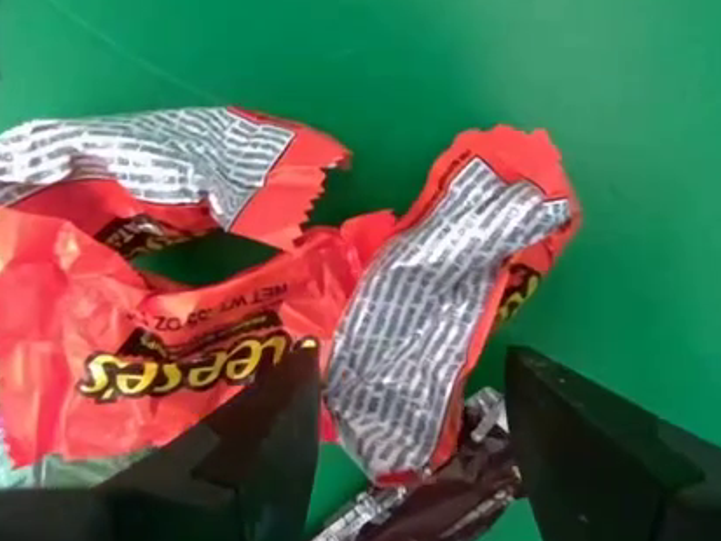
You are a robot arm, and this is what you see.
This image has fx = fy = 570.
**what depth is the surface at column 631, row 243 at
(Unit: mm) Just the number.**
118

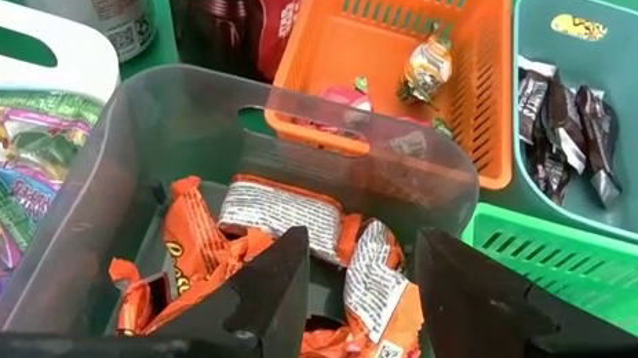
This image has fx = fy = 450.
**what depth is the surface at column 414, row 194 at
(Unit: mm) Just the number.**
202

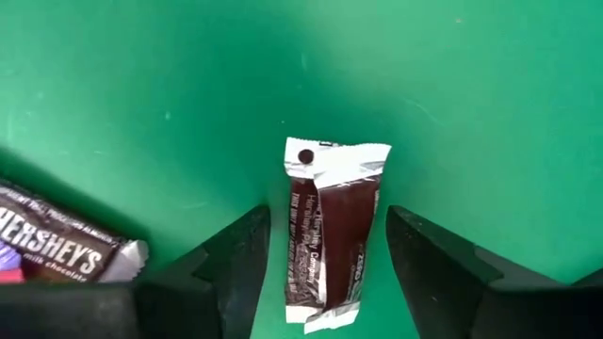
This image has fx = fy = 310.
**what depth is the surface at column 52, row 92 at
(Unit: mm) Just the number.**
83

